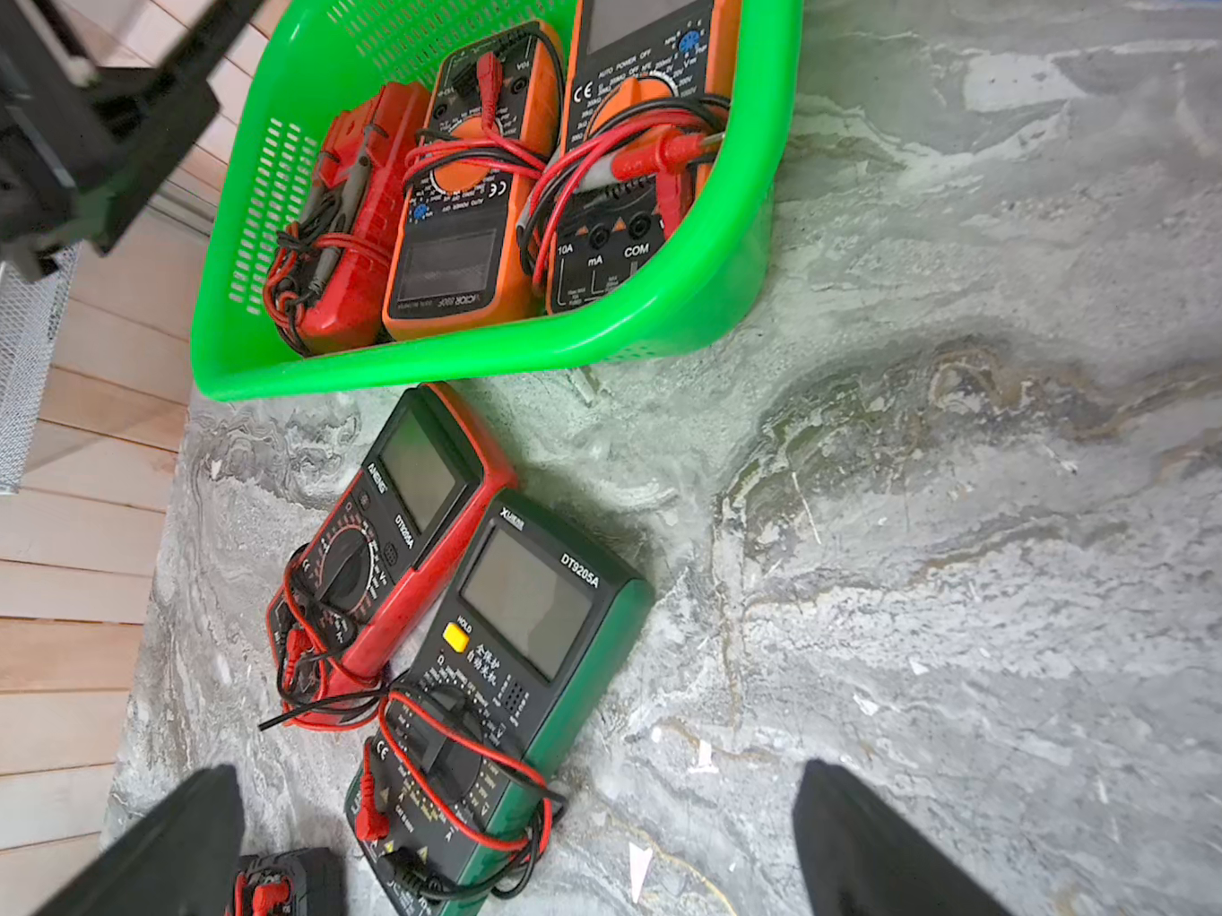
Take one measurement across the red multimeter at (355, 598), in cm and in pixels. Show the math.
True span ≈ 19.2 cm
Edges: (281, 720), (471, 411)
Span in pixels = √((471 - 281)² + (720 - 411)²) = 363 px
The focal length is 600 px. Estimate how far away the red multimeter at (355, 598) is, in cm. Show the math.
Depth = focal length · true span / span in pixels = 600 · 19.2 / 363 = 31.7 cm
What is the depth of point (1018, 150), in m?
0.203
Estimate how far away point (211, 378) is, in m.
0.364
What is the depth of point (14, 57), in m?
0.141
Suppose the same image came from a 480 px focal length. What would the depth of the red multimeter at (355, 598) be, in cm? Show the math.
Depth = focal length · true span / span in pixels = 480 · 19.2 / 363 = 25.4 cm
